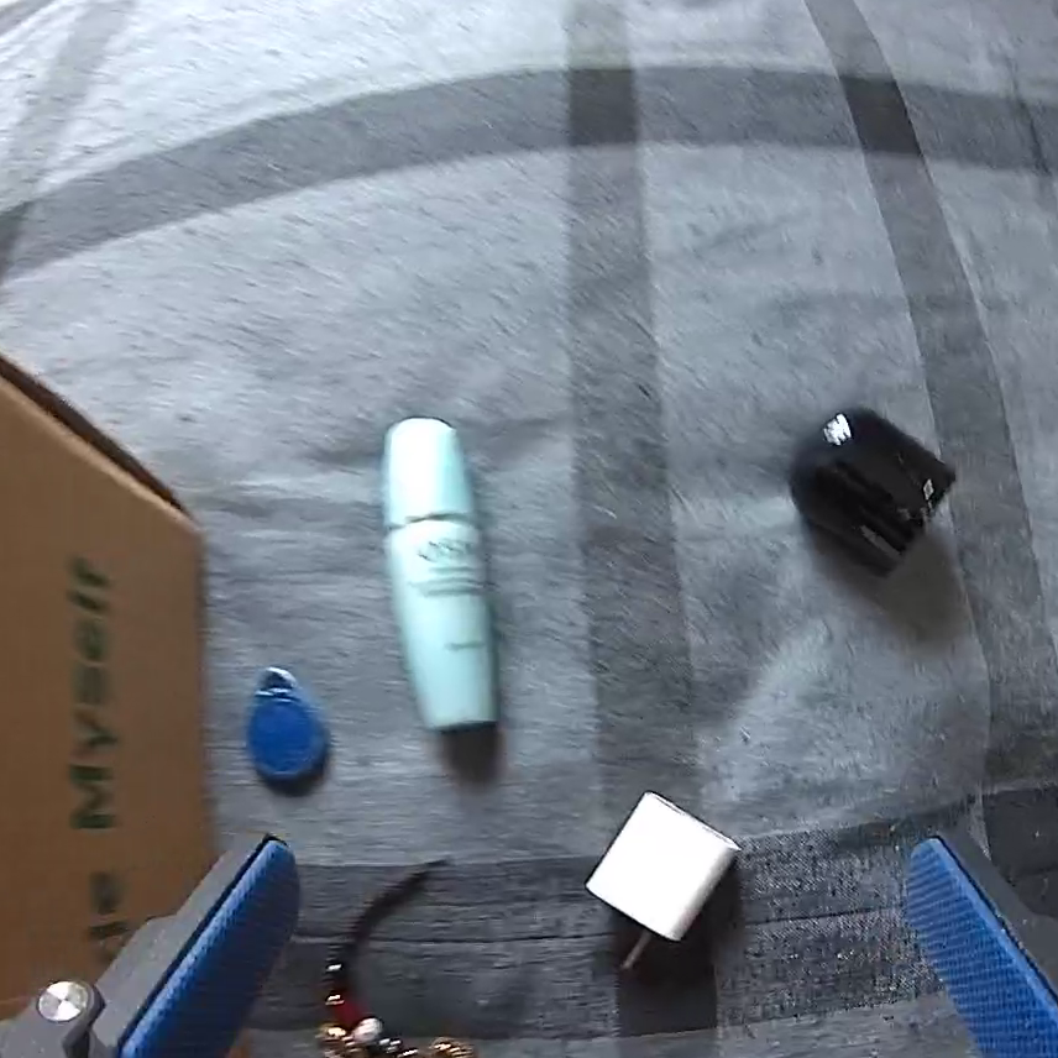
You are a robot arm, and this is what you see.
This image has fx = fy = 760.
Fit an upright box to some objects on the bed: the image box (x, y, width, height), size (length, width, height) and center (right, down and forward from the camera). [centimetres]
1. black plastic object: [790, 408, 164, 167]; [3.9, 3.2, 2.8]; [9.1, -1.3, 19.7] cm
2. light blue bottle: [383, 418, 114, 312]; [8.6, 2.5, 1.7]; [-2.4, 1.1, 21.0] cm

